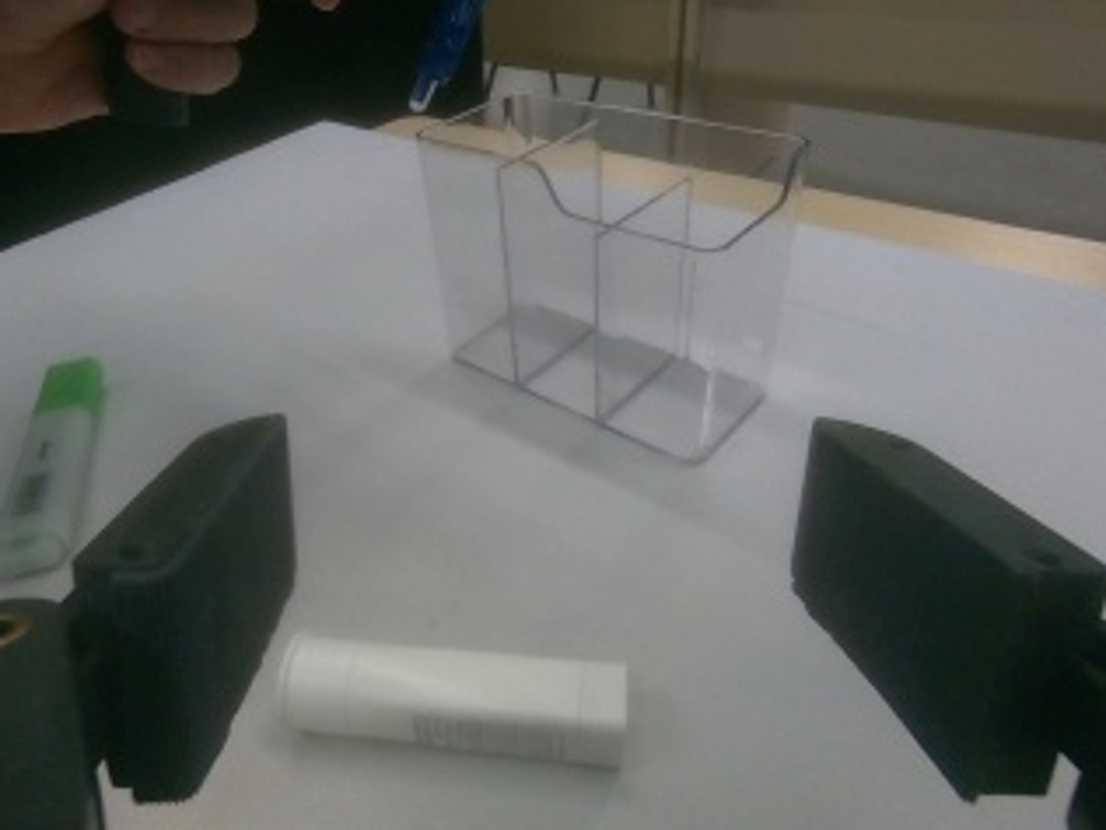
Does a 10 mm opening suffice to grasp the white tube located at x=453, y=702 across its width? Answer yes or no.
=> no
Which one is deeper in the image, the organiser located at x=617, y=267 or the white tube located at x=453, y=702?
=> The organiser is more distant.
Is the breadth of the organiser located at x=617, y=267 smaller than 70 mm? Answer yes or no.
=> no
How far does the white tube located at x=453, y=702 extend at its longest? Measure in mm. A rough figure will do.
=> Around 88 mm long.
